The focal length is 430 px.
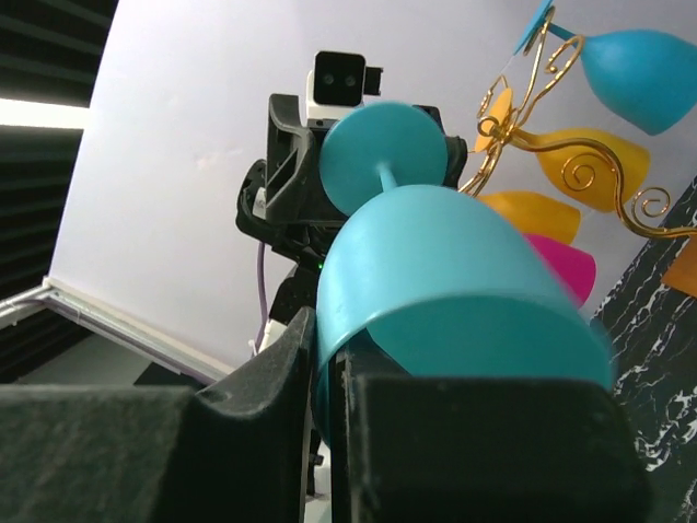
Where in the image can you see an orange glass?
[535, 212]

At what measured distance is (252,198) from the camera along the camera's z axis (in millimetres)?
387

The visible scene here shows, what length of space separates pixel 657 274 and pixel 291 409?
2.285 feet

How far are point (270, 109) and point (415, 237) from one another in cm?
21.9

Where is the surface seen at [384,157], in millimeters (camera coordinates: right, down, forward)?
(20, -58, 239)

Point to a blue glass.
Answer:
[645, 65]

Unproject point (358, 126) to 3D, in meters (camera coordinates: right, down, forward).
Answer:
(0.005, -0.073, 0.233)

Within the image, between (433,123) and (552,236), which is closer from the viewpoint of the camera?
(433,123)

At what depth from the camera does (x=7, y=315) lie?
759 millimetres

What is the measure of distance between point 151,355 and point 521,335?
2.771ft

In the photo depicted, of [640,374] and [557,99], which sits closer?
[640,374]

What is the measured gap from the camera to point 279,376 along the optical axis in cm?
8.3

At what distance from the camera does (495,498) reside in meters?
0.03

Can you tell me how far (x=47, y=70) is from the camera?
2.46m

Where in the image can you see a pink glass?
(566,272)

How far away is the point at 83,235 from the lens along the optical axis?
841 mm

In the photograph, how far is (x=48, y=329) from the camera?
10.819 feet

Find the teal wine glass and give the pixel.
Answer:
[437,272]

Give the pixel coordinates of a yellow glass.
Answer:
(626, 162)

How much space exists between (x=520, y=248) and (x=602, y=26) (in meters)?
0.68

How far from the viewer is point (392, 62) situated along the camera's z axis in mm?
674

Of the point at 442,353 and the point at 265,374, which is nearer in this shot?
the point at 265,374
